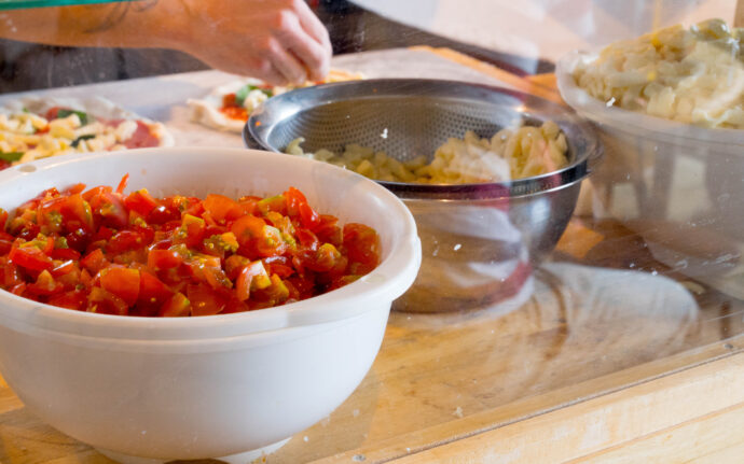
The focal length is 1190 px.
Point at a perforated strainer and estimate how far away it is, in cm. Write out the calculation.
Pixel: (444, 215)
Edge pixels: (299, 89), (554, 241)
Apparent size = √((554 - 299)² + (241 - 89)²) = 297 px
Real size ≈ 27.8 cm
Depth = focal length × real size / apparent size = 1190 × 27.8 / 297 = 111.4 cm
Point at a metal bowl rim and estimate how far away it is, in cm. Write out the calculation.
Pixel: (446, 188)
Edge pixels: (262, 104), (598, 159)
Apparent size = √((598 - 262)² + (159 - 104)²) = 340 px
Real size ≈ 30.6 cm
Depth = focal length × real size / apparent size = 1190 × 30.6 / 340 = 107.1 cm
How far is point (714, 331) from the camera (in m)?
1.157
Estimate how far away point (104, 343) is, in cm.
81.9
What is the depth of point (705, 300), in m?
1.176
